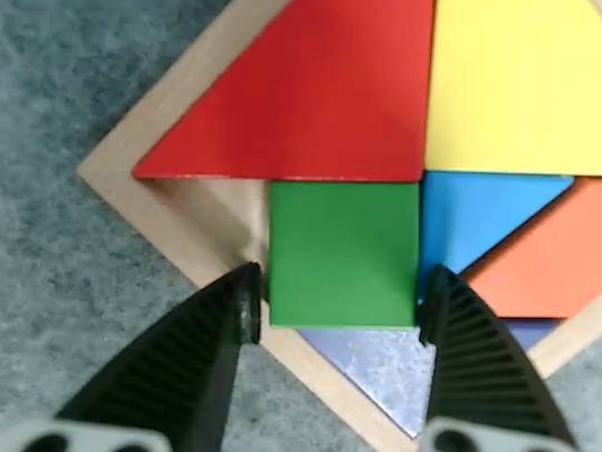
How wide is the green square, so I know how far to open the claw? 3.6 centimeters
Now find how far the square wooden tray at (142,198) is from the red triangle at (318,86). 5.1 centimeters
